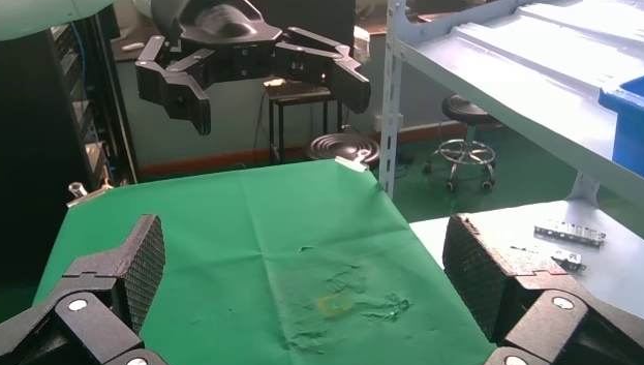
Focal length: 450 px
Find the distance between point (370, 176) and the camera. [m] approx. 0.972 meters
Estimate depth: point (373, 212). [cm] approx. 85.6 centimeters
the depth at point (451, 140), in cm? approx. 338.4 centimeters
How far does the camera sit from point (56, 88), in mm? approx. 1493 millimeters
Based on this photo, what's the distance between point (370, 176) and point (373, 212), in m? approx. 0.136 meters
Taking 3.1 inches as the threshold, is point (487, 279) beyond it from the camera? yep
